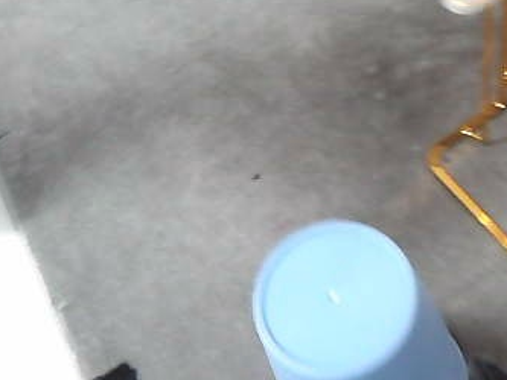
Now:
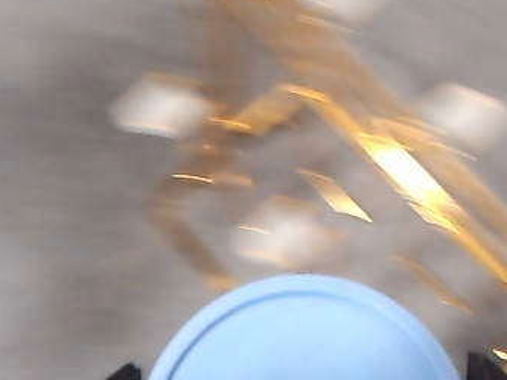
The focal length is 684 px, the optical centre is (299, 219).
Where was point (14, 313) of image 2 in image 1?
hidden
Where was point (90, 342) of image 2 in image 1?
hidden
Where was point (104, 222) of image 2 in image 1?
[377, 169]
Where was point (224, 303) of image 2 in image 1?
moved
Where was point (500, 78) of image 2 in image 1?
out of view
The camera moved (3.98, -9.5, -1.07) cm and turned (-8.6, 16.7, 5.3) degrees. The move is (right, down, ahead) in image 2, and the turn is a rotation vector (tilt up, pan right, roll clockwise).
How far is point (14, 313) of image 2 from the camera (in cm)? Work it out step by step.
Match in image 1: hidden, so can't triangulate
Estimated depth ~ 40.4 cm
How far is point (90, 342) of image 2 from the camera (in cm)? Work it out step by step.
Match in image 1: hidden, so can't triangulate
Estimated depth ~ 39.8 cm
